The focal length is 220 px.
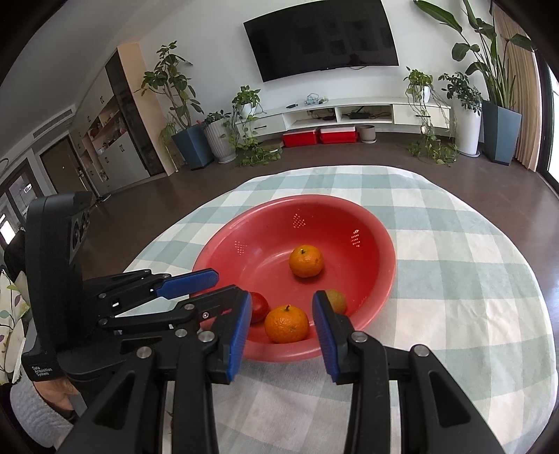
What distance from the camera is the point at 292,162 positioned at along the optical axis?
1.731 m

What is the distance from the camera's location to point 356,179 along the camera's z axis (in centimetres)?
36.8

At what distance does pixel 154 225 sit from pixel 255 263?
5.879ft

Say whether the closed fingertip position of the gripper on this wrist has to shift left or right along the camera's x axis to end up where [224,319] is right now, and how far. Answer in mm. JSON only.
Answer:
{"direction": "left", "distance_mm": 27}

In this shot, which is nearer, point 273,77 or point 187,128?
point 273,77

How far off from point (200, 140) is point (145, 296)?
2502 mm

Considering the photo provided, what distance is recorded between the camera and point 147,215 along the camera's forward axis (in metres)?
1.893

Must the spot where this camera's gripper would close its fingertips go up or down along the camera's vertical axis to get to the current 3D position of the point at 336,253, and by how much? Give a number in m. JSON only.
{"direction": "up", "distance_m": 0.024}

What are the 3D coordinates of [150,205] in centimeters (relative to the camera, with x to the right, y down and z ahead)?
(-146.5, -42.1, 208.5)

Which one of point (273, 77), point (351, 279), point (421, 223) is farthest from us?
point (273, 77)

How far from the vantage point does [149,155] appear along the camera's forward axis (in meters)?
2.598

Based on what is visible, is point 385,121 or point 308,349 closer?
point 308,349

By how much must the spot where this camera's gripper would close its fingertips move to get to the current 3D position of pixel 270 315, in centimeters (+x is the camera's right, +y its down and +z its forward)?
(-0.9, 2.6, 4.6)

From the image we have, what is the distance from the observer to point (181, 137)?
6.863ft

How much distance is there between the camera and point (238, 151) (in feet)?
7.494

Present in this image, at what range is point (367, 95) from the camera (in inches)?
60.89

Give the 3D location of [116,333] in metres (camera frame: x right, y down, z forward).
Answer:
(-0.101, 0.056, 0.095)

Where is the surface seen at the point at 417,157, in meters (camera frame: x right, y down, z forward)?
(1.084, -0.671, 1.341)

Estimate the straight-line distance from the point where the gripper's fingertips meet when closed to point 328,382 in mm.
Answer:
89

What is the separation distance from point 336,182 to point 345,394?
33.9 cm

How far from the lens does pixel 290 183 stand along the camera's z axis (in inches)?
16.27

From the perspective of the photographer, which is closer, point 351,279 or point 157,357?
point 157,357

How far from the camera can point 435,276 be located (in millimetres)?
186

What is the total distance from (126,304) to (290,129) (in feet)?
6.698

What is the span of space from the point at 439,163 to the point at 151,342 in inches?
71.91

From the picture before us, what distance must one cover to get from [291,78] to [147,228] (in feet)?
6.510

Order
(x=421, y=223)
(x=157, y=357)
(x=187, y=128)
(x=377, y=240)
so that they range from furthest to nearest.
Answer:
(x=187, y=128) > (x=421, y=223) > (x=377, y=240) > (x=157, y=357)
